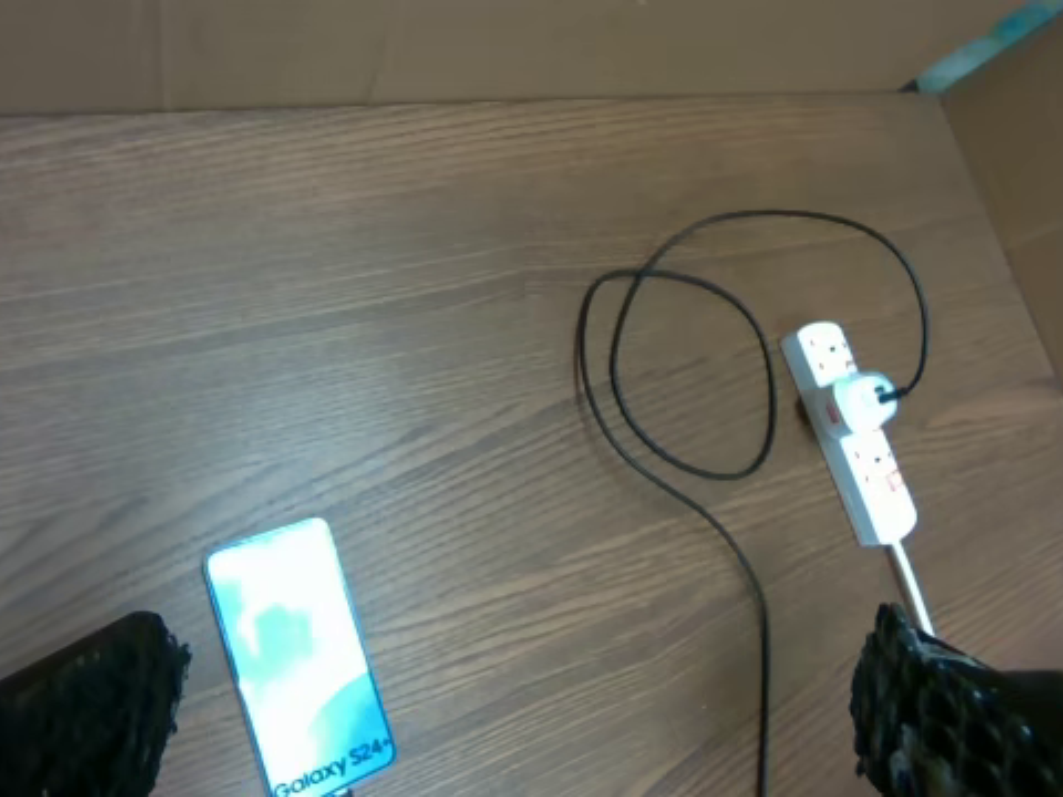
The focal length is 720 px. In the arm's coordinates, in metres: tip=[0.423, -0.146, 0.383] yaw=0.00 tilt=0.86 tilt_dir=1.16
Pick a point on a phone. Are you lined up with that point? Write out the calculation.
Phone: pixel (286, 616)
Where the gripper would land if lowered vertically: (250, 629)
Gap right in the picture ≈ 0.020 m
Gap up in the picture ≈ 0.008 m
Picture right, in the arm's axes = (cos(yaw), sin(yaw)) = (cos(0.00), sin(0.00)) = (1.000, 0.000)
Picture up, in the arm's axes = (-sin(yaw), cos(yaw)) = (0.000, 1.000)
Move = gap right × picture right + gap up × picture up = 0.020 × (1.000, 0.000) + 0.008 × (0.000, 1.000) = (0.020, 0.008) m
New position = tip + move = (0.423, -0.146) + (0.020, 0.008) = (0.443, -0.138) m
Distance to move = √(0.020² + 0.008²) = 0.022 m
Lined up (within 0.02 m)? 0.022 ≥ 0.02, so no
